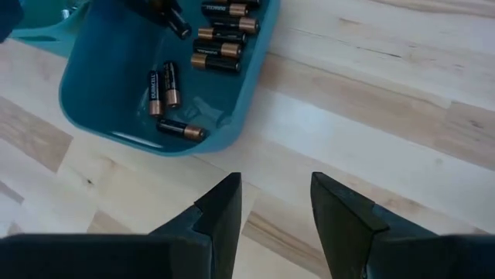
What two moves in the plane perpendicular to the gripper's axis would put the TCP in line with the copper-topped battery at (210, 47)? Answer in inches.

left 2 / up 2

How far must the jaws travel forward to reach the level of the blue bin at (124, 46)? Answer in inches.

6

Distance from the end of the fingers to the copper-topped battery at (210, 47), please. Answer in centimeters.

18

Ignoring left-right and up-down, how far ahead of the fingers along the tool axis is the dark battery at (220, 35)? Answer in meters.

0.17

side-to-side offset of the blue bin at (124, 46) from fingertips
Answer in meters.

left 0.13

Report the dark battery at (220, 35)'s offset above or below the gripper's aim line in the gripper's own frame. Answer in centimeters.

up 7

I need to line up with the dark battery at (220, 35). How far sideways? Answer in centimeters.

left 4

